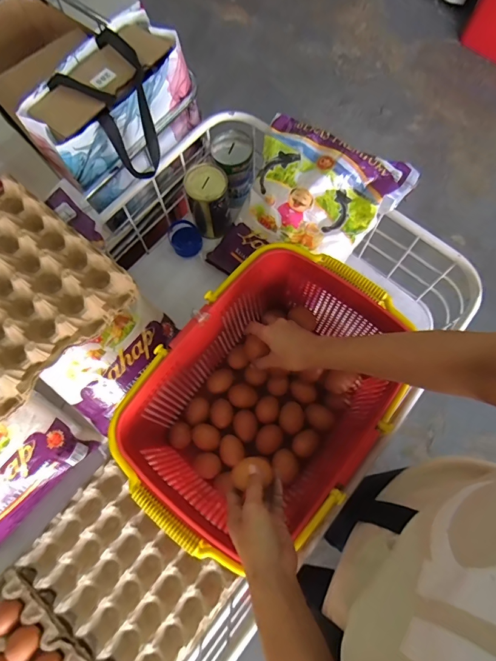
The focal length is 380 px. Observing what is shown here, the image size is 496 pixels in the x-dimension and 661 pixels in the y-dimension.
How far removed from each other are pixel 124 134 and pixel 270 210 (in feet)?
0.959

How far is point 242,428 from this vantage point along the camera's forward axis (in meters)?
0.678

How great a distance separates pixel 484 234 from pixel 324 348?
1.473 meters

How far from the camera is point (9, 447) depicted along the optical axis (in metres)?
0.597

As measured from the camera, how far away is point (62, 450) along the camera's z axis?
0.653 m

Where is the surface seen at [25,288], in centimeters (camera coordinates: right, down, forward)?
(-32.2, -6.1, 55.2)

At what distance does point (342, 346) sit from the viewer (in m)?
0.504

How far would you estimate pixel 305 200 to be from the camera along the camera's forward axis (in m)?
0.669

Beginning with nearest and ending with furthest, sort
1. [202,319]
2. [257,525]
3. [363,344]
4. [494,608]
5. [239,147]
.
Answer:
[494,608]
[257,525]
[363,344]
[202,319]
[239,147]

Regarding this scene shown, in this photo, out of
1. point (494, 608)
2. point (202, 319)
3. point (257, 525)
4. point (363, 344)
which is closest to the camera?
point (494, 608)

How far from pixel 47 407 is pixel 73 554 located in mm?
253

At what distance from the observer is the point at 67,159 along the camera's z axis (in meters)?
0.636

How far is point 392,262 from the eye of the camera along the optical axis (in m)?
0.789

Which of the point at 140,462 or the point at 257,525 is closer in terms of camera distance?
the point at 257,525

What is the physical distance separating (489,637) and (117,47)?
2.876ft

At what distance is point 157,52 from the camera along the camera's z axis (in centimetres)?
68.5

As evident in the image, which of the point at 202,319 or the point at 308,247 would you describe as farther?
the point at 308,247

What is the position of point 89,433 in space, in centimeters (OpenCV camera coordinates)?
(-29.6, 19.3, 71.2)

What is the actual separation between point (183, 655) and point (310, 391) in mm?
462

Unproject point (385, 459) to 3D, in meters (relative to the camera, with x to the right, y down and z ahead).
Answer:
(0.483, 0.451, 1.333)

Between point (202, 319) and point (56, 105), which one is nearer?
point (202, 319)

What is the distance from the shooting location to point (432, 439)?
1.271m

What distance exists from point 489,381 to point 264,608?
309mm
